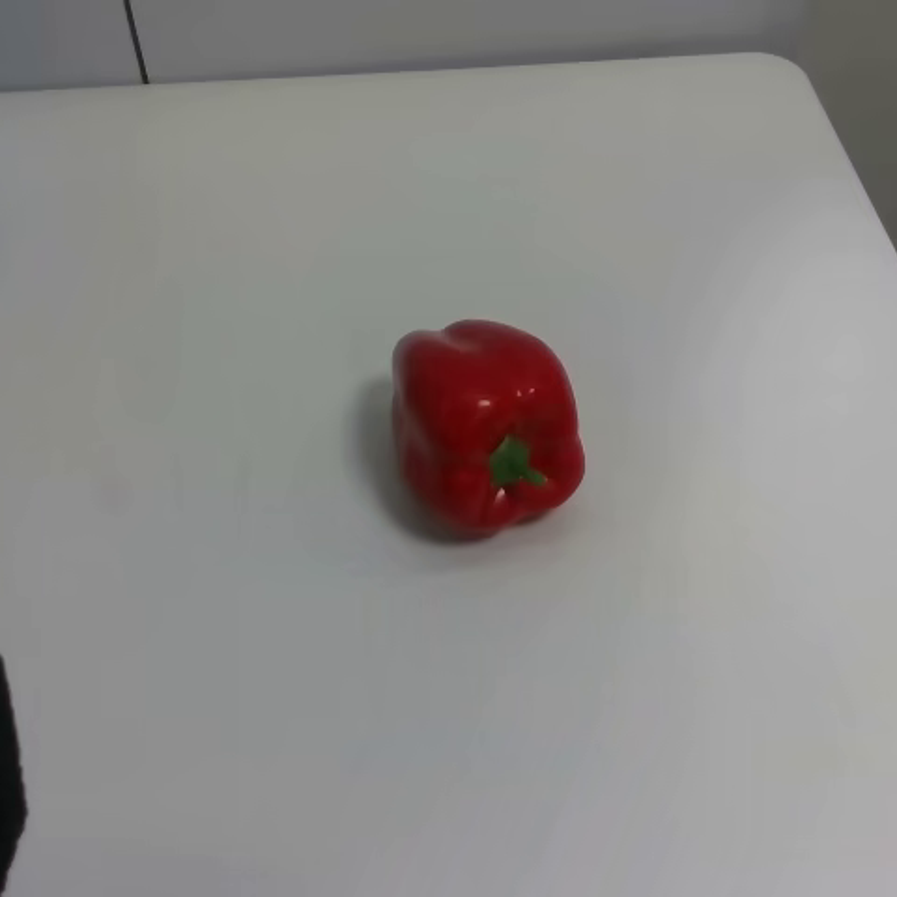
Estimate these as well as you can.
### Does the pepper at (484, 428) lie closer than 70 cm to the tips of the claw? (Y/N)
Y

